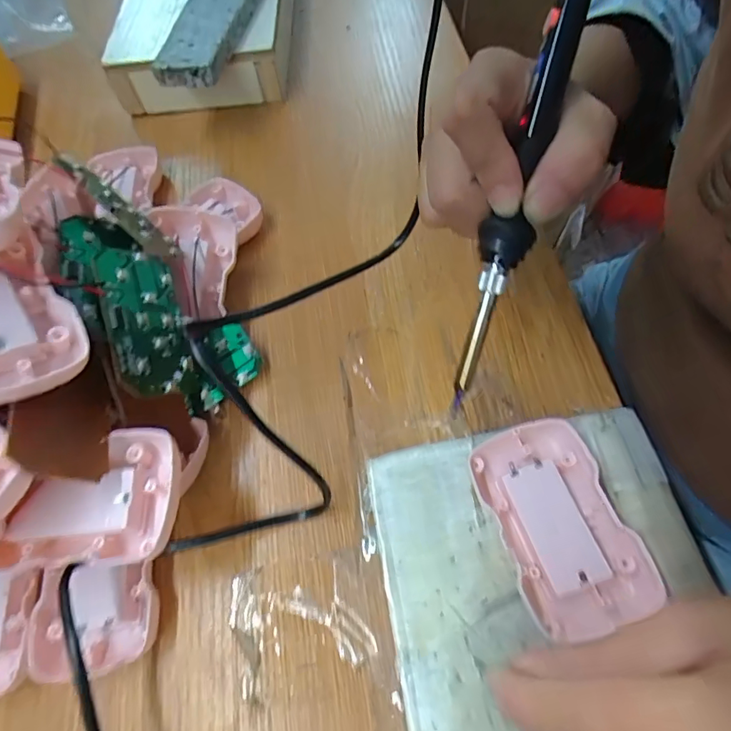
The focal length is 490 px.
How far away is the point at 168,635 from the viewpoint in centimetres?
22.9

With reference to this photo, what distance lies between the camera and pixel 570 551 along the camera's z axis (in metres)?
0.211

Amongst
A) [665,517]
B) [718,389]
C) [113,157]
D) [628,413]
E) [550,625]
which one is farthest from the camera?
[113,157]

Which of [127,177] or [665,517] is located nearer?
[665,517]

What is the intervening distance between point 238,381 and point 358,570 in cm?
12.1

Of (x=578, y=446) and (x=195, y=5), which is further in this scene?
(x=195, y=5)

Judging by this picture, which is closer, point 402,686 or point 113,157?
point 402,686

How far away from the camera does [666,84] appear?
32.5 centimetres

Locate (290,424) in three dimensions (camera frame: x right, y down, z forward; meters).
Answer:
(-0.043, 0.034, 0.282)

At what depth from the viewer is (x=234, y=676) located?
0.217 m

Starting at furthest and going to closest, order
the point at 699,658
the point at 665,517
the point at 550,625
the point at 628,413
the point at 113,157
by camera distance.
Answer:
the point at 113,157
the point at 628,413
the point at 665,517
the point at 550,625
the point at 699,658

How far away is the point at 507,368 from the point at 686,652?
6.22 inches

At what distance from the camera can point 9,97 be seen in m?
0.446

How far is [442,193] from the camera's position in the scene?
216 millimetres

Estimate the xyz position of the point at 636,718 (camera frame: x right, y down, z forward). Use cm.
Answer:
(6.7, 8.8, 12.2)

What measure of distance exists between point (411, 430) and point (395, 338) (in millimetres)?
59

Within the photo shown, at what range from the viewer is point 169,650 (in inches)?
8.88

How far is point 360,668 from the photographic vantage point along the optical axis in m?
0.214

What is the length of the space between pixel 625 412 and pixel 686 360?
0.387 ft

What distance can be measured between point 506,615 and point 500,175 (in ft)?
0.605

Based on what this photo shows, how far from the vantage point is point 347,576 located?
231 millimetres

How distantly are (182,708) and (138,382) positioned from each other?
0.473 ft

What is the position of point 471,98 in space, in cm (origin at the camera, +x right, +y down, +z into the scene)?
(3.8, -9.5, 17.6)
